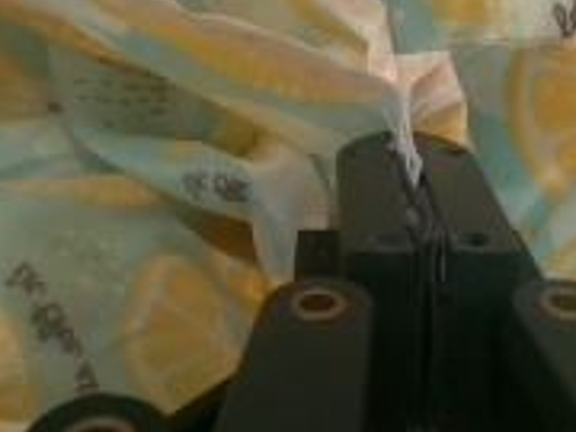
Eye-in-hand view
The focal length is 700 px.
How far off is the surface at (369, 241) from the surface at (104, 276)?
=> roughly 1.6 inches
How far back from the lens is the surface at (491, 350)?
=> roughly 3.0 inches
Find the distance between the surface at (369, 107) and the surface at (491, 350).
=> roughly 1.6 inches
